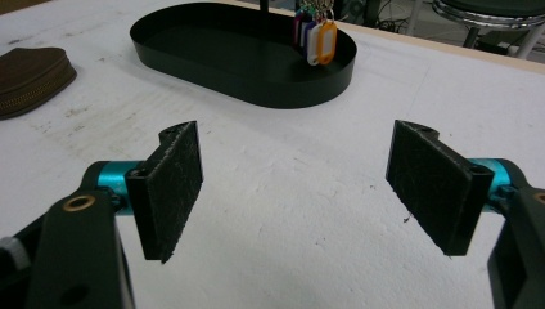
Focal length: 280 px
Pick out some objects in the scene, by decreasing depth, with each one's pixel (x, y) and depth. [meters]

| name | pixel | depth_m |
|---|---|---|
| black oval tray | [247, 54] | 0.360 |
| plastic key tag | [311, 57] | 0.301 |
| plastic key tag | [296, 22] | 0.297 |
| plastic key tag | [306, 18] | 0.292 |
| plastic key tag | [327, 36] | 0.285 |
| brown zippered pouch | [28, 77] | 0.282 |

